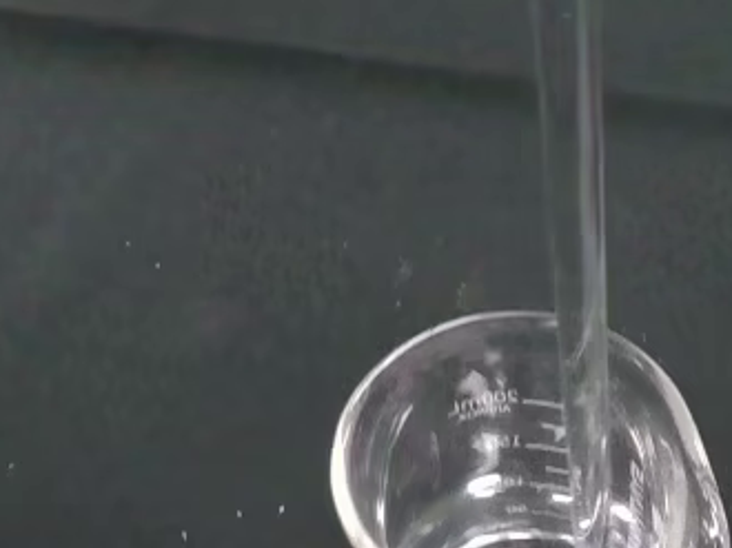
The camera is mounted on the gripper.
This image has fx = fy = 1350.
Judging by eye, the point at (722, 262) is fifteen inches from the camera.
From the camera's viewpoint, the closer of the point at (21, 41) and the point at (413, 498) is the point at (413, 498).
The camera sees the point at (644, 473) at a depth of eleven inches.
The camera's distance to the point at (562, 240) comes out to sixteen inches.
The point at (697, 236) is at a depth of sixteen inches.
